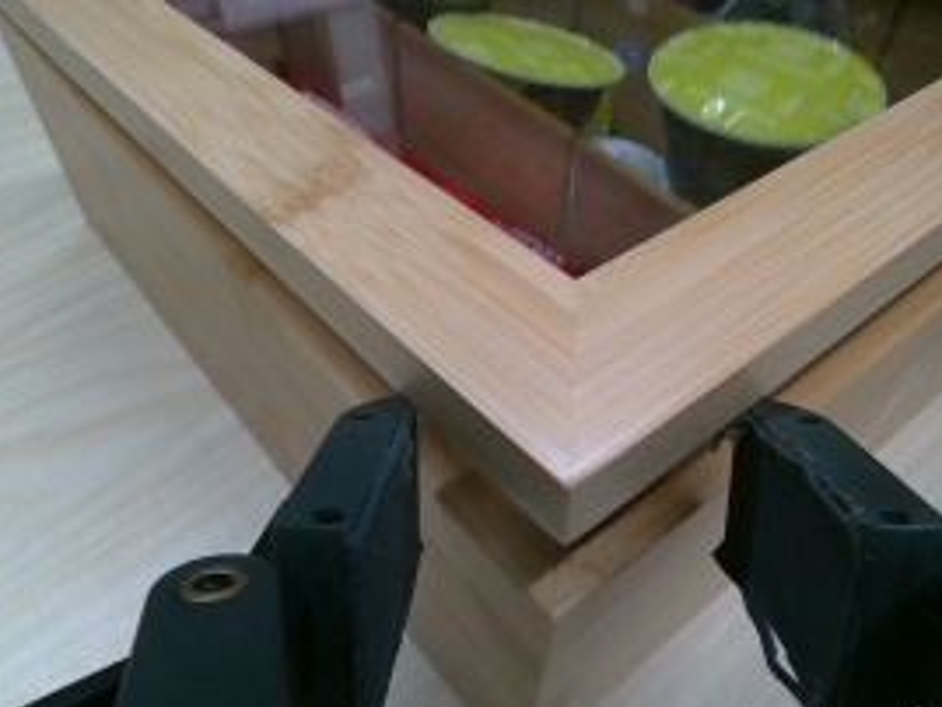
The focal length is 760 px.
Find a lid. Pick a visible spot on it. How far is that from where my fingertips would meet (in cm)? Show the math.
Where the fingertips would meet: at (579, 470), depth ≈ 11.4 cm
Lid: at (765, 82), depth ≈ 17.1 cm
Forward = object depth − fingertip depth = 17.1 − 11.4 = 5.7 cm
Right of the fingertips ≈ 4.7 cm
Down from the fingertips ≈ -8.4 cm
Total distance = √(forward² + right² + down²) = √(5.7² + 4.7² + (-8.4)²) = 11.2 cm
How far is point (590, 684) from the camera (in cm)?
13.7
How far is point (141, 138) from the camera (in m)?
0.141
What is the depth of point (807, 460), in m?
0.081
